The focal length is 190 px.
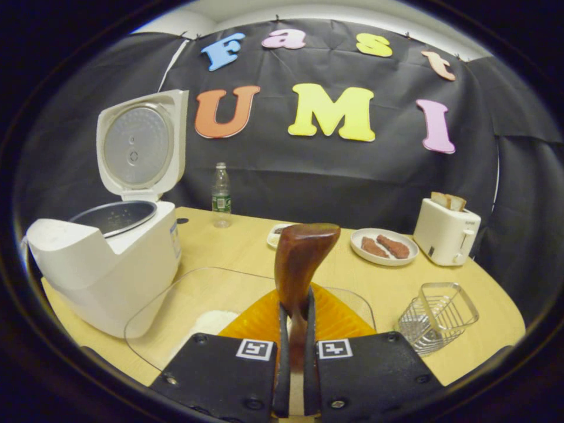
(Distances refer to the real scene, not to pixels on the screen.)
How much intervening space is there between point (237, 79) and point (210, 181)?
562 mm

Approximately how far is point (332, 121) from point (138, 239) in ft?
2.473

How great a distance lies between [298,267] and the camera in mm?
92

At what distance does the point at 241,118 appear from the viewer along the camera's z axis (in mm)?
702

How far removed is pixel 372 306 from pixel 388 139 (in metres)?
0.680

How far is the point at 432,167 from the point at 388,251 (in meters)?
0.484

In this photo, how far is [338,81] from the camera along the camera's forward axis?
0.605 metres

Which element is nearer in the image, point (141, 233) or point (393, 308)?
point (141, 233)

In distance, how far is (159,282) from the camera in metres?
0.218

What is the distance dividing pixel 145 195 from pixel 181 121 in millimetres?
183

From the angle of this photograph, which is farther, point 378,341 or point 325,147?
point 325,147

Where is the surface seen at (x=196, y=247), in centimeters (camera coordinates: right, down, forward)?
(-22.8, 10.7, 45.6)

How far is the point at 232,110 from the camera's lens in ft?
2.272

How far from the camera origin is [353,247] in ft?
1.526

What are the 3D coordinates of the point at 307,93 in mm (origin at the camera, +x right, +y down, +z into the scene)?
(97, -564, 644)

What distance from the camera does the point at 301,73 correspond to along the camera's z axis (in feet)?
2.032

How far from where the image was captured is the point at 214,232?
21.92 inches

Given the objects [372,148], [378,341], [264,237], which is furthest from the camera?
[372,148]

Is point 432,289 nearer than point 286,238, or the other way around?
point 286,238

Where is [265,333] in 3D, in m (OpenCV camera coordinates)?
(-0.010, 0.071, 0.078)

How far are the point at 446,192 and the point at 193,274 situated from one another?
3.166 ft

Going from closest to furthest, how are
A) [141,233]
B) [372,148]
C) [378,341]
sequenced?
[378,341]
[141,233]
[372,148]

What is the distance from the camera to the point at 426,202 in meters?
0.452
